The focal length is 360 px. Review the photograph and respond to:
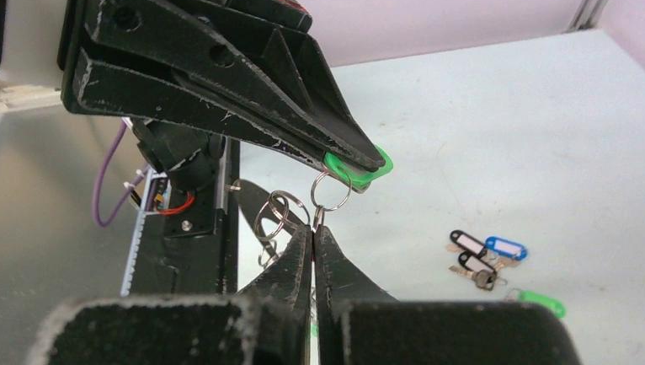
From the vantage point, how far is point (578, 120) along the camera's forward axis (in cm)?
57.5

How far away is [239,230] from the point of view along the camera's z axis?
0.509m

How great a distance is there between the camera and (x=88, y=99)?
136 mm

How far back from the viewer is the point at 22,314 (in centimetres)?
45.5

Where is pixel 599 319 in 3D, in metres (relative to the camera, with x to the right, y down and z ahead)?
(0.307, 0.152, 0.399)

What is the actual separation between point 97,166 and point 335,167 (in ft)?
1.953

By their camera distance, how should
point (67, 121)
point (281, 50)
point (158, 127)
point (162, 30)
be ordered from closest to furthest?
point (162, 30) < point (281, 50) < point (158, 127) < point (67, 121)

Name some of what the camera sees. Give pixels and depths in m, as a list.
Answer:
- green-tagged key (364, 179): 0.164 m

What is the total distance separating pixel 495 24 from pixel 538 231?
1.593 ft

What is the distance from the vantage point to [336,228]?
1.628 ft

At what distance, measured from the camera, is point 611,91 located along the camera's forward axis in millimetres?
606

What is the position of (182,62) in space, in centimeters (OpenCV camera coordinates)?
(-5.2, -4.4, 13.4)

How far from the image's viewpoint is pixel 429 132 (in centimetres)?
58.8

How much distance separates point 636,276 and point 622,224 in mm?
70

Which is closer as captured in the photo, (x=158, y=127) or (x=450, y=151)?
(x=158, y=127)

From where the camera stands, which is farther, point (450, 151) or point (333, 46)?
point (333, 46)

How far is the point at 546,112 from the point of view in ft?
1.943

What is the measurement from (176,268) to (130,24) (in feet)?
1.340
